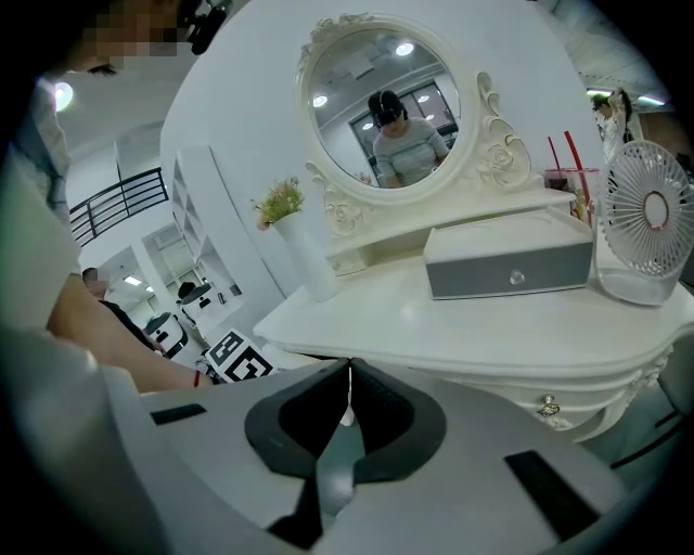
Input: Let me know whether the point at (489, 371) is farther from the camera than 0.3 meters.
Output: No
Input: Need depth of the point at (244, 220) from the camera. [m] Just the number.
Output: 0.974
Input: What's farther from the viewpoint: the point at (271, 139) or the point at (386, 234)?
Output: point at (271, 139)
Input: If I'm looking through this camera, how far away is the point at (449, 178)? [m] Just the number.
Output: 0.361
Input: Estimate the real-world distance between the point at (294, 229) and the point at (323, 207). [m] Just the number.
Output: 0.281
